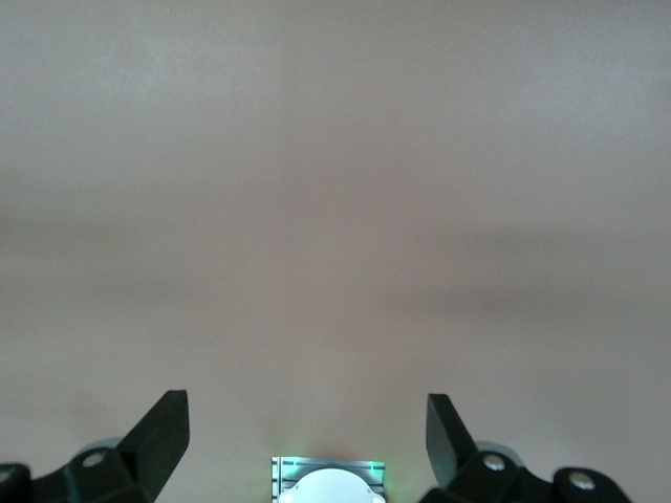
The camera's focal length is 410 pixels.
- Please give distance of pixel (164, 218) from pixel (283, 202). Use m.
- 0.173m.
- Of the two, pixel (308, 143) and pixel (185, 432), which one is farther back?
- Pixel (308, 143).
- What distance is there between pixel (308, 143) and pixel (290, 75) in m?
- 0.086m.
